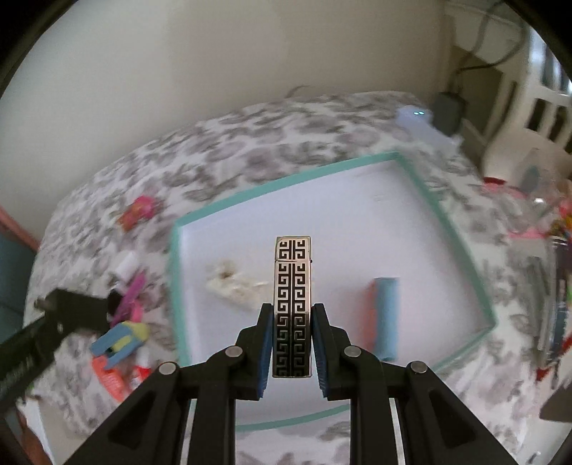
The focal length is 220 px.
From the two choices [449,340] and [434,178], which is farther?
[434,178]

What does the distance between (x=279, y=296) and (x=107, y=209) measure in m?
0.463

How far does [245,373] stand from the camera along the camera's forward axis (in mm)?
69

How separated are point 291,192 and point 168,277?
18.3 centimetres

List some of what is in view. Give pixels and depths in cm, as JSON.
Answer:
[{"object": "silver lighter", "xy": [293, 271], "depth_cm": 12.0}]

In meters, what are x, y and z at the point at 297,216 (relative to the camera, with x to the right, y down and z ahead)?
(0.008, -0.039, 0.243)

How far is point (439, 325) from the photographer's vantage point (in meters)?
0.168

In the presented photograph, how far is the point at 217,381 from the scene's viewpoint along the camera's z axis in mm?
60

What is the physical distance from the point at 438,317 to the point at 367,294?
78mm

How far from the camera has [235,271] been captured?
179 millimetres

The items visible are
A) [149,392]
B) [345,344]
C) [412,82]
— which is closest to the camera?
[149,392]

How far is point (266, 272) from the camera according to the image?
22.2 cm

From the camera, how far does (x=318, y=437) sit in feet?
0.478

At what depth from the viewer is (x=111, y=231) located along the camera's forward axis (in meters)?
0.309

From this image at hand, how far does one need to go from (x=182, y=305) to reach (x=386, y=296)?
0.193m

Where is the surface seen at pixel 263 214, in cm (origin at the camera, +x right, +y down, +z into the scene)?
(-3.1, -4.4, 25.3)

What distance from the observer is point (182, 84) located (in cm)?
34.0

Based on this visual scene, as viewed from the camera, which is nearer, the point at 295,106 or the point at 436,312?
the point at 436,312
